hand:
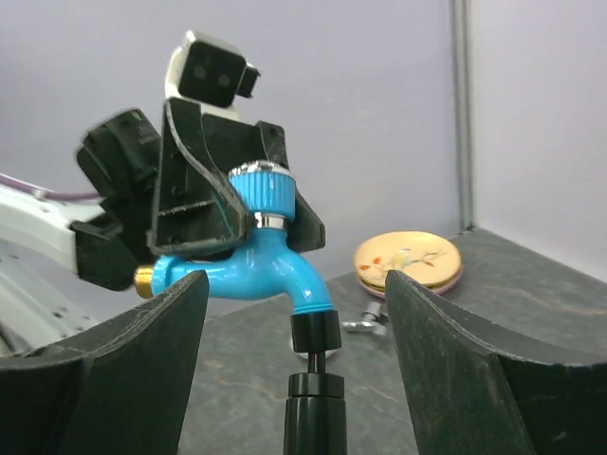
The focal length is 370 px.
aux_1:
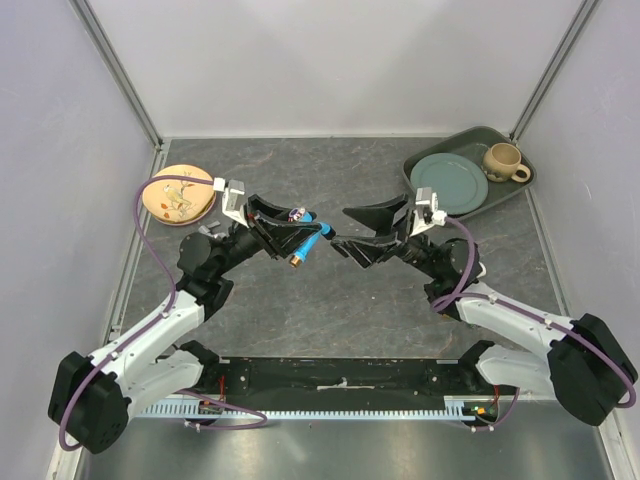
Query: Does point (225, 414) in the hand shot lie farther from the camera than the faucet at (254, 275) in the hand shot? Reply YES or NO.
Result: YES
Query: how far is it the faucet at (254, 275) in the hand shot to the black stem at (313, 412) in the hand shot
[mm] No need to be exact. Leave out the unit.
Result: 66
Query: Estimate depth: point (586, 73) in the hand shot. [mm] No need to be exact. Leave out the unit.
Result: 568
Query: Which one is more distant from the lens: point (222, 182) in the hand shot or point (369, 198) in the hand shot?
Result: point (369, 198) in the hand shot
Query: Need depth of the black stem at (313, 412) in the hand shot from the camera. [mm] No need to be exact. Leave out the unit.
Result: 149
